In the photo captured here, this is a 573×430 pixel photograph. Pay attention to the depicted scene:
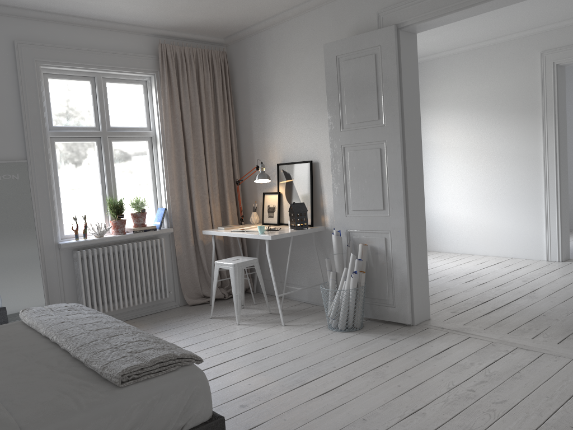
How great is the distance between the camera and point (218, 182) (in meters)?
5.37

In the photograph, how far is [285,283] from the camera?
4.60 metres

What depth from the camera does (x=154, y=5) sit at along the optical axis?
4.23 metres

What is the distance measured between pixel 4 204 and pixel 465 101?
18.3 ft

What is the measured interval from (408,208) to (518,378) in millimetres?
1474

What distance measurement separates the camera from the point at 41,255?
424cm

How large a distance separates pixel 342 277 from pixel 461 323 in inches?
39.5

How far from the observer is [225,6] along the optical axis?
438cm

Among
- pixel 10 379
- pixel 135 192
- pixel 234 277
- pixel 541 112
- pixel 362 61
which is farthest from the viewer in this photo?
pixel 541 112

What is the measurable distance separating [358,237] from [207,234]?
1583 mm

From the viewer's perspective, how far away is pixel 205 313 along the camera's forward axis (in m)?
4.78

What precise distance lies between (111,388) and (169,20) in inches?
149

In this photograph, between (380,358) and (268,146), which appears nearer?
(380,358)

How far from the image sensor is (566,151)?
598cm

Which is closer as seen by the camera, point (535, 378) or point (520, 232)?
point (535, 378)

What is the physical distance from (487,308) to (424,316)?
657 mm

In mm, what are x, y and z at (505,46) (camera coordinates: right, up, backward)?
(2728, 2078, -6196)

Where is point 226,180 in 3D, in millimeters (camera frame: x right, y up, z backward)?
(-636, 349, -5299)

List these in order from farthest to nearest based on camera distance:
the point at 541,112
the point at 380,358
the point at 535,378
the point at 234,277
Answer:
the point at 541,112
the point at 234,277
the point at 380,358
the point at 535,378

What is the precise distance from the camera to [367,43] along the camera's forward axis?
12.9 ft

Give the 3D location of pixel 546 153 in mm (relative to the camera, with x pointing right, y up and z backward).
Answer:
(3118, 714, -5953)

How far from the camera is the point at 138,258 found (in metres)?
4.76

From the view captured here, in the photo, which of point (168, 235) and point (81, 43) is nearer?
point (81, 43)
